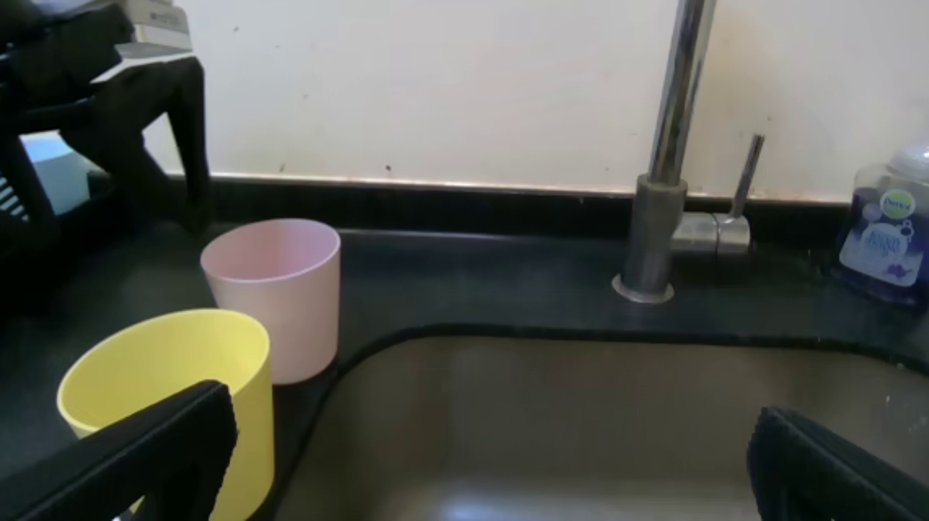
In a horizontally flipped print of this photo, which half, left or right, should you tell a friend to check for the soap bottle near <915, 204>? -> left
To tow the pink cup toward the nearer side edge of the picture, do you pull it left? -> yes
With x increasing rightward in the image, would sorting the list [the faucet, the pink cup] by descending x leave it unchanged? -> yes
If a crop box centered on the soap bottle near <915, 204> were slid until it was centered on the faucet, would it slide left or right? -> left
